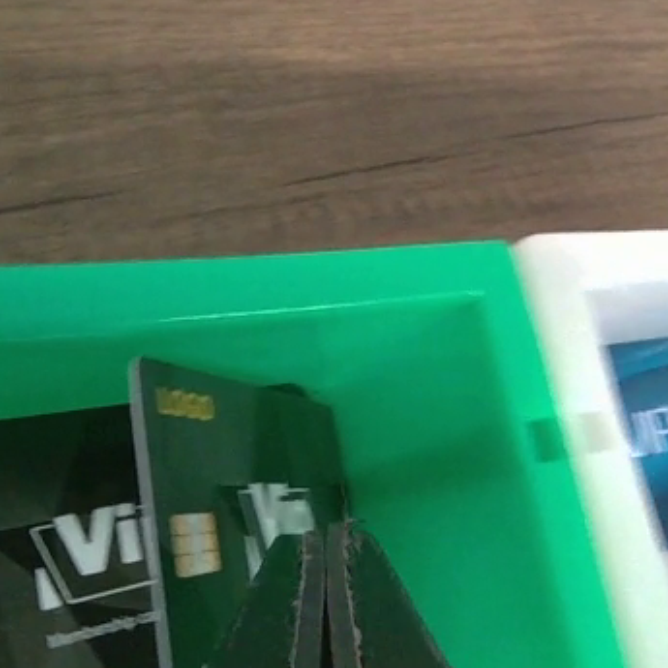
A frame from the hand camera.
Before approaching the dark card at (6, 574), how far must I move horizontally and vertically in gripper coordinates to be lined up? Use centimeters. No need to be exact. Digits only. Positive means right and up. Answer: -6, -3
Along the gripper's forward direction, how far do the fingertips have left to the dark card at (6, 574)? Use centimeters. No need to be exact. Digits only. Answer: 3
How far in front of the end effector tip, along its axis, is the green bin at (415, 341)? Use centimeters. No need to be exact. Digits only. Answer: 5
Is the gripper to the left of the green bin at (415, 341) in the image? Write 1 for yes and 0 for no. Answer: 1
